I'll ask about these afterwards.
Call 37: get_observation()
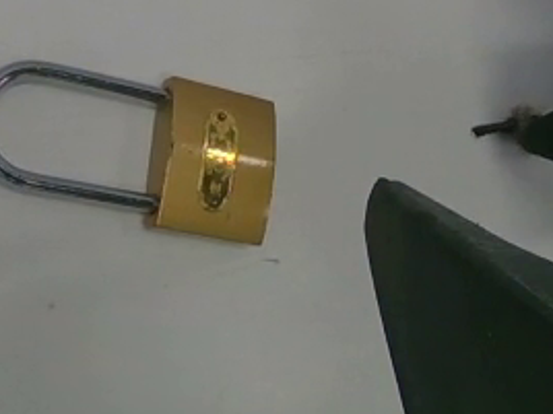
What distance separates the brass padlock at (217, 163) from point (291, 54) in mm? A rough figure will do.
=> Straight line: 70 mm.
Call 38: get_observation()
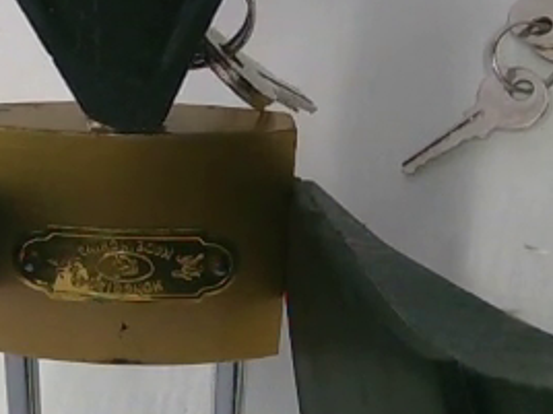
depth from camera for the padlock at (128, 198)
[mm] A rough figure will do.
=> 132 mm or so.
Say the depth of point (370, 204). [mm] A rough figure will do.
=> Point (370, 204) sits about 239 mm away.
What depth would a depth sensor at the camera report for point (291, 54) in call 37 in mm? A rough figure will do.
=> Depth: 338 mm.
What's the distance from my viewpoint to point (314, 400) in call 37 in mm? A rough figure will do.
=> 330 mm.
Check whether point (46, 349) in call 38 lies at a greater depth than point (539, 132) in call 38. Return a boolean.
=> false
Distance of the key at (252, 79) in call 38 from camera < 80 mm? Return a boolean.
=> false
